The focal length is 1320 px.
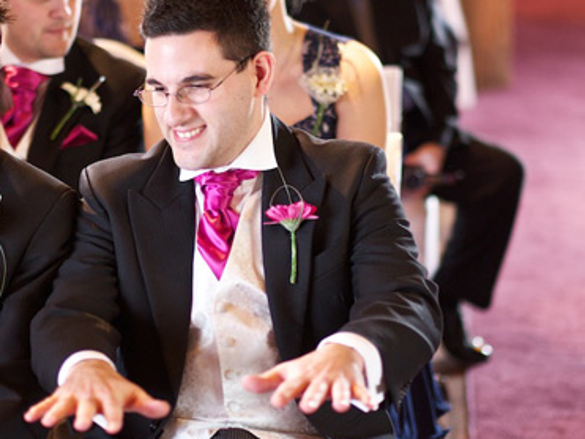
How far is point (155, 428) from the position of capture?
2.47 metres

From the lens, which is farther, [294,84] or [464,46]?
[464,46]

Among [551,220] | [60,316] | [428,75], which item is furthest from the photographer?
[551,220]

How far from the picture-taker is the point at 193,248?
99.5 inches

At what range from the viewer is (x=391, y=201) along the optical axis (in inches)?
101

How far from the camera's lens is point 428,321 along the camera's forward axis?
2.41 meters

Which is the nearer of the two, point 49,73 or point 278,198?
point 278,198

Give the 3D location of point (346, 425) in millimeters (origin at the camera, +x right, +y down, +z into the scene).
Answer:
(99, 380, 2458)

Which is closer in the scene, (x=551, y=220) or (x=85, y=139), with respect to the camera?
(x=85, y=139)

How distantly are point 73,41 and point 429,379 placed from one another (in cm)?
132

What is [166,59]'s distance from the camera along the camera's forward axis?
8.11 feet

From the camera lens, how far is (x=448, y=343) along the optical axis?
4.69 metres

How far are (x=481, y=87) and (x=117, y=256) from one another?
7466mm

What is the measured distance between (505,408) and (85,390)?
7.77ft

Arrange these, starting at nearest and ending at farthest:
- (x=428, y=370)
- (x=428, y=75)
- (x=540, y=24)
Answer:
(x=428, y=370) → (x=428, y=75) → (x=540, y=24)

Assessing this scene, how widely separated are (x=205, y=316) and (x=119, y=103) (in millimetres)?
1153

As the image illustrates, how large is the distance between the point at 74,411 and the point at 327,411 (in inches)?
20.5

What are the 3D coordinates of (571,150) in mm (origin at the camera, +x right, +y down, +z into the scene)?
(1612, -398, 7717)

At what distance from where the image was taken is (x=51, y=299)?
2444 millimetres

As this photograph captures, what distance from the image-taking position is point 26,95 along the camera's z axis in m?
3.51

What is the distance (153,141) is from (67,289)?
45.7 inches

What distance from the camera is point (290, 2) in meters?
4.39

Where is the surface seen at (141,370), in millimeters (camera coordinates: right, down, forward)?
(-290, 288, 2522)
